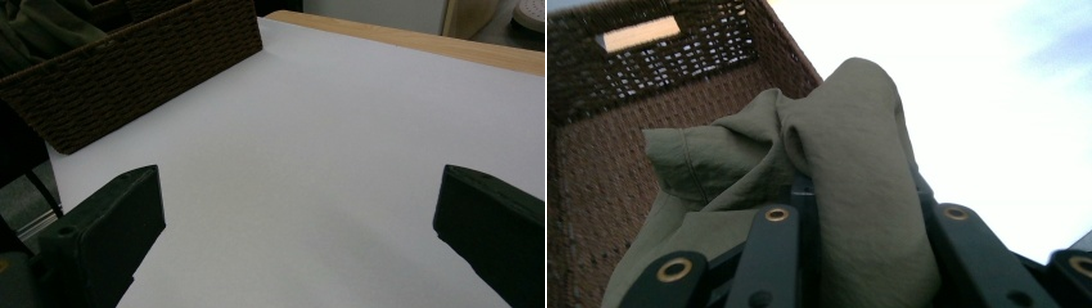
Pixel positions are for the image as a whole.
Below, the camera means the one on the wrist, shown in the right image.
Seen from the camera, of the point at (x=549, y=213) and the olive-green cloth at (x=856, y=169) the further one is the point at (x=549, y=213).
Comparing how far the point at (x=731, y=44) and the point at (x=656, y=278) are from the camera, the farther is the point at (x=731, y=44).
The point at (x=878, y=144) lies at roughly 81 mm from the camera.
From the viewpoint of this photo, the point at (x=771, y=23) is 269 mm away.
